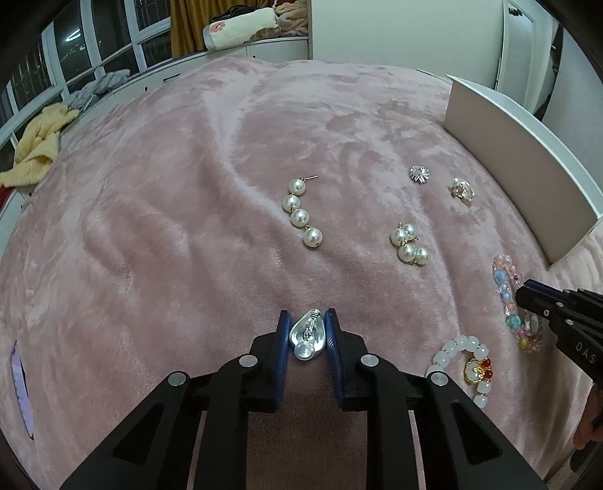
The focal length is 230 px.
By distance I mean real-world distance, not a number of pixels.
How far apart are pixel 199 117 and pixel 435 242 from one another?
0.857 feet

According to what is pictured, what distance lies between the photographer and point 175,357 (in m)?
0.107

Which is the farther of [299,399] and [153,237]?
[153,237]

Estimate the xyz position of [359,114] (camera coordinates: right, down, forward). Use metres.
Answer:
(0.073, -0.191, 0.255)

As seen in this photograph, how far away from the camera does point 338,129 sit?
218 millimetres

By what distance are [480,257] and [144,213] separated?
26.6 centimetres

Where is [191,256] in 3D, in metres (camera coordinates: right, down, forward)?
(-0.072, -0.002, 0.137)

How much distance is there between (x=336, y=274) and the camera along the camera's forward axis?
13.3 cm

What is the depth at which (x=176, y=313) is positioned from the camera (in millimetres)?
119

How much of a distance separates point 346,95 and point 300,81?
0.089 m

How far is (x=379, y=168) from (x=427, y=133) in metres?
0.146

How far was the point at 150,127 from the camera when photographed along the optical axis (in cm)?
18.6

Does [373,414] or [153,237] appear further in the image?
[153,237]

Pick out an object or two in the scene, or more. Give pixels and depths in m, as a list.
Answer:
- silver star stud [419, 174]: 0.197 m
- silver teardrop earring [307, 336]: 0.113 m
- four-pearl drop earring [302, 213]: 0.146 m
- pearl cluster earring [409, 245]: 0.142 m
- pink plush blanket [158, 234]: 0.137 m

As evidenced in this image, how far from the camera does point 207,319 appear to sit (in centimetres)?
11.9

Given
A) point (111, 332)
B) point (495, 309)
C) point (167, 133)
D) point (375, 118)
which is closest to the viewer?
point (111, 332)

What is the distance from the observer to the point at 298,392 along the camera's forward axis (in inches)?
3.94

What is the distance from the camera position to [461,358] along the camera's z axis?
113 millimetres
